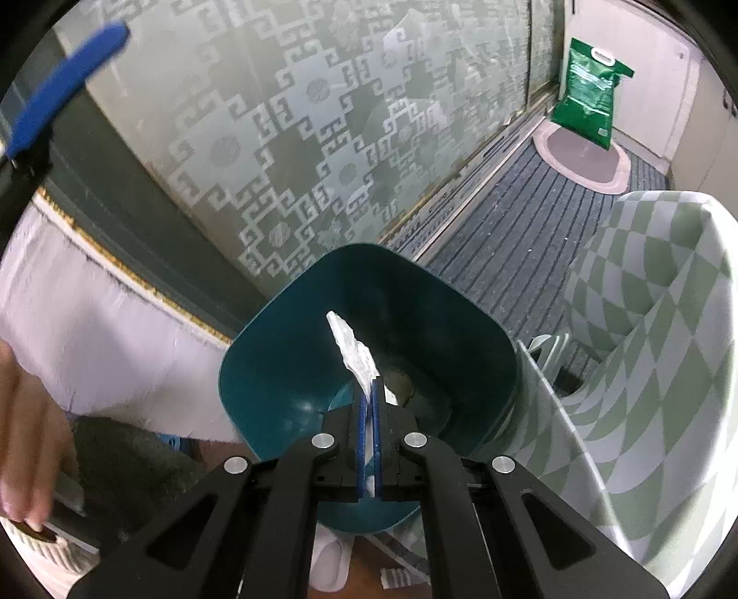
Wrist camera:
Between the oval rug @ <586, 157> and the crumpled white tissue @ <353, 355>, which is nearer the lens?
The nearer one is the crumpled white tissue.
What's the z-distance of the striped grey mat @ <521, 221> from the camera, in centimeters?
Close to 58.7 cm.
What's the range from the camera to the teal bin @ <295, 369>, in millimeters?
365 mm or so.
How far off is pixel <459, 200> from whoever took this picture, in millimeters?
The depth is 558 mm.
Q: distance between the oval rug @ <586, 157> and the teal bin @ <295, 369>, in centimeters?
Just about 108.7 cm.
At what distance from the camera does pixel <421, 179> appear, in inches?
Around 17.3 in.
